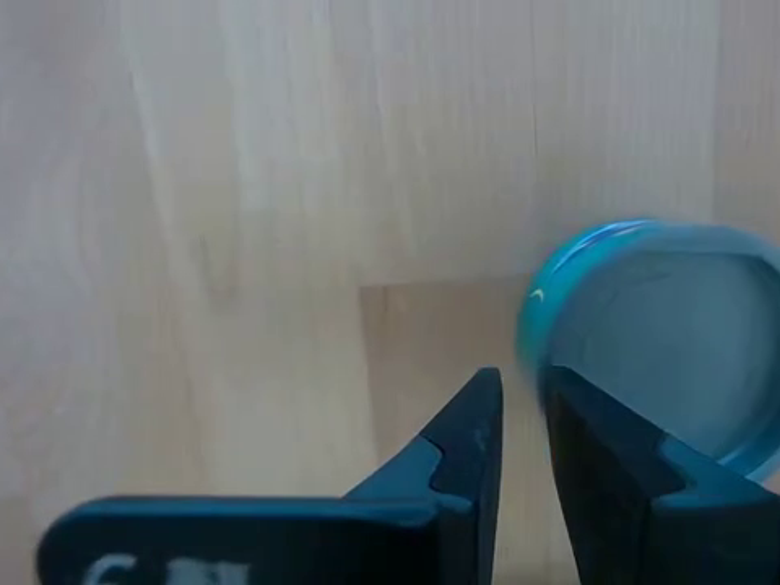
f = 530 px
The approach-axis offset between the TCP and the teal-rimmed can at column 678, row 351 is 2.8 centimetres.
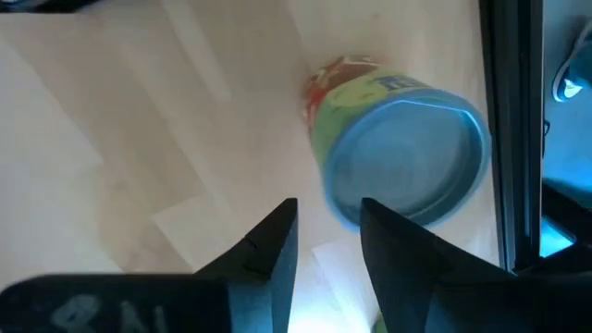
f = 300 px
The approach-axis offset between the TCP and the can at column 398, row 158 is 2.3 centimetres.
